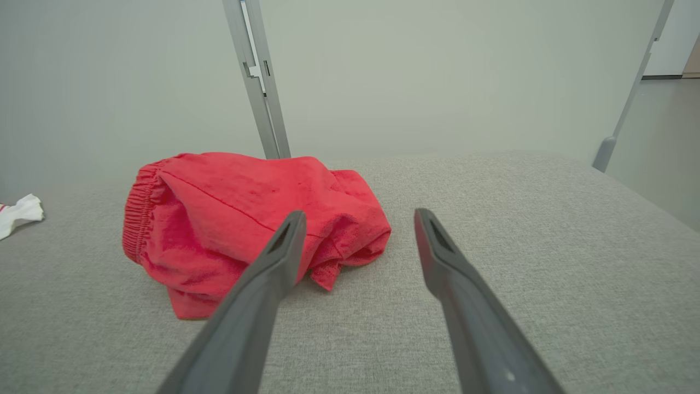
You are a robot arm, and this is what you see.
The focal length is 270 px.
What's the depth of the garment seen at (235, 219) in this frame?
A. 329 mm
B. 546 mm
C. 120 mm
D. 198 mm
D. 198 mm

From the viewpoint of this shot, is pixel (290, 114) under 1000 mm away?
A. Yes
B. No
A. Yes

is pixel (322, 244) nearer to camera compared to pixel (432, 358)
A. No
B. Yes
A. No

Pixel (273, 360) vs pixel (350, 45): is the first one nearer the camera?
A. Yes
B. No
A. Yes

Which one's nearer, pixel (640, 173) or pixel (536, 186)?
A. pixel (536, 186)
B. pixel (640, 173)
A. pixel (536, 186)

